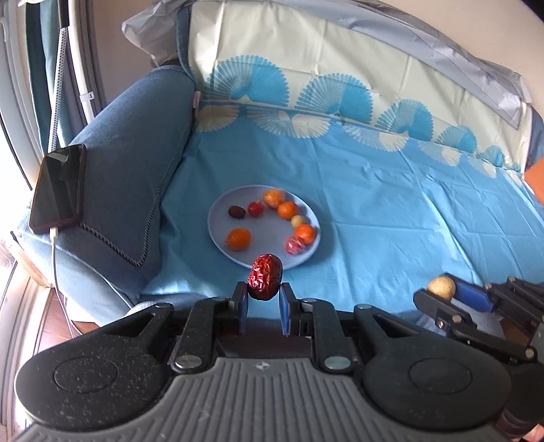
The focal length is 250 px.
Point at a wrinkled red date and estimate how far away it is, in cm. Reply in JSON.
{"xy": [267, 270], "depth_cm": 14.0}
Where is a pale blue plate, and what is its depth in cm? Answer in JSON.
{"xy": [271, 231], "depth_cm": 45.3}
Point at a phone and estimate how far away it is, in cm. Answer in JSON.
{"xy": [57, 203], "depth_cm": 23.0}
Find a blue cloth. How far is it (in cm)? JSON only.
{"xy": [401, 217], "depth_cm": 52.8}
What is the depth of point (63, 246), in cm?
21.8
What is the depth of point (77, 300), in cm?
31.7
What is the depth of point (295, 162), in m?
0.616
